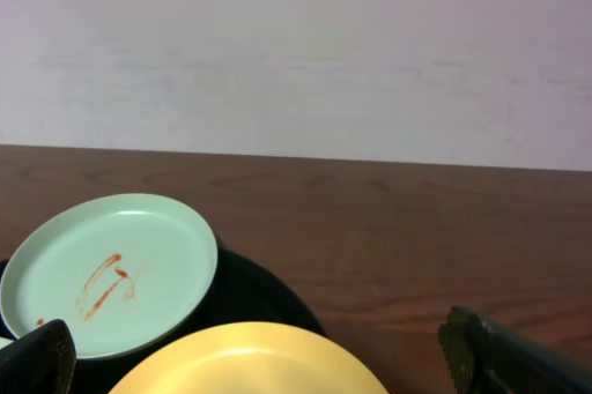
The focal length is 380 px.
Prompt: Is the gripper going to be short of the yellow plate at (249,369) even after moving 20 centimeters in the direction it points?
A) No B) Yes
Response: A)

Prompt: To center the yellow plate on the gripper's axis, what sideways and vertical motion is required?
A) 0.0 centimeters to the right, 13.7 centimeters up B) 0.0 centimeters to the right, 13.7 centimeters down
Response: B)

